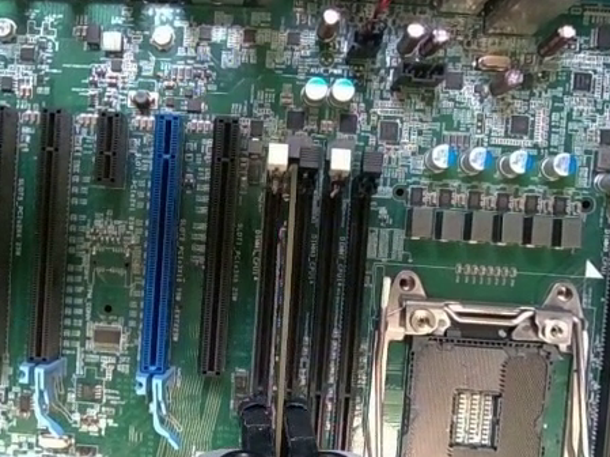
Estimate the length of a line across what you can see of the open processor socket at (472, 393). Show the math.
Actual span ~ 7.6 cm
Edge pixels: (371, 386), (587, 402)
Apparent span = sqrt((587 - 371)**2 + (402 - 386)**2) = 217 px
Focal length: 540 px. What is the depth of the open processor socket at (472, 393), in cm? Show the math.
Distance = focal length * actual span / apparent span = 540 * 7.6 / 217 = 18.9 cm
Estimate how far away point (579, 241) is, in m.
0.183
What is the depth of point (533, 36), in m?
0.188
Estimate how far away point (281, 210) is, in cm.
18.9
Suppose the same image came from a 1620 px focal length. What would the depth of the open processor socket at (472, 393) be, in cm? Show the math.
Distance = focal length * actual span / apparent span = 1620 * 7.6 / 217 = 56.7 cm
